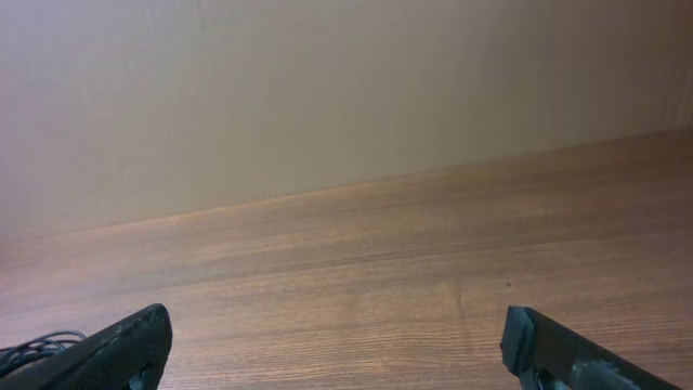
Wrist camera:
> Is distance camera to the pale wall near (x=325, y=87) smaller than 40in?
Yes.
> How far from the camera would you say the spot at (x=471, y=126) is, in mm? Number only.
581
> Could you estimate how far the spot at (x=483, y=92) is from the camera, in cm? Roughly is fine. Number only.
56
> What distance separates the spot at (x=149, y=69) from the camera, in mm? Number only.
563
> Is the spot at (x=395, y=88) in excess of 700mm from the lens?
No.
